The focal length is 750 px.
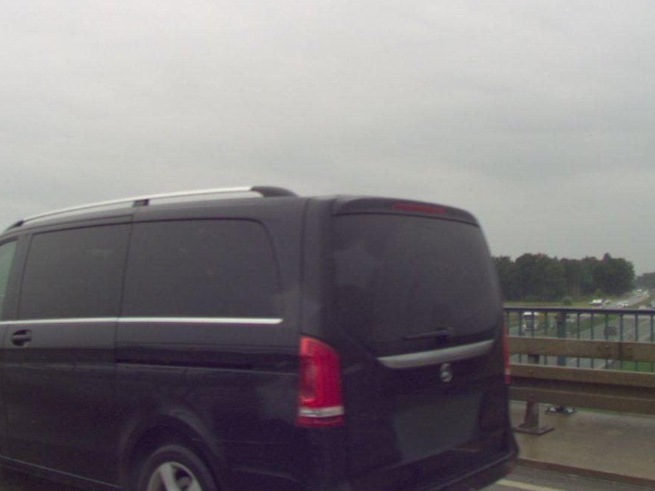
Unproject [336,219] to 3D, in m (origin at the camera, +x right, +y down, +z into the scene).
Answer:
(0.03, -0.10, 2.96)

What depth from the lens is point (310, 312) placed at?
9.87 feet

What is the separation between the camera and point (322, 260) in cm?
308

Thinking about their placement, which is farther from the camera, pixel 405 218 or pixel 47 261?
pixel 47 261

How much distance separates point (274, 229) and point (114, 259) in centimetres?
107

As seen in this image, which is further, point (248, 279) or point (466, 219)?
point (248, 279)

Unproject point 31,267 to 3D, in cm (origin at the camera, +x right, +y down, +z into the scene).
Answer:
(-182, 13, 454)

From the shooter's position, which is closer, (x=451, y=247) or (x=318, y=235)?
(x=451, y=247)

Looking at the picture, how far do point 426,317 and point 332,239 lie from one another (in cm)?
49

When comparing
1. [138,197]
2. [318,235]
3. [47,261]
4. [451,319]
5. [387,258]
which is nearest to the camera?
[451,319]

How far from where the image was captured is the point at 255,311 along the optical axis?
3137 millimetres

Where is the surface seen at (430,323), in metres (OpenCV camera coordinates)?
(0.37, 0.28, 2.72)

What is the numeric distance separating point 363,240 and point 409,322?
0.44 metres

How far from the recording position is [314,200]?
3165 millimetres

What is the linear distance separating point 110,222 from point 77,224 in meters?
0.26

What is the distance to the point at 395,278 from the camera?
2795mm

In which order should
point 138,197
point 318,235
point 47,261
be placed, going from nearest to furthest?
point 318,235 → point 138,197 → point 47,261

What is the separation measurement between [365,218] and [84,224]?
2.12m

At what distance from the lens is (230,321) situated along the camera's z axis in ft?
11.0

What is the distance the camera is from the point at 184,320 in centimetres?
350

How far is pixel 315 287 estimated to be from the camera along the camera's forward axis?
119 inches

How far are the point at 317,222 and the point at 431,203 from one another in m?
0.45

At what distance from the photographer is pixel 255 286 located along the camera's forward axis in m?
3.24
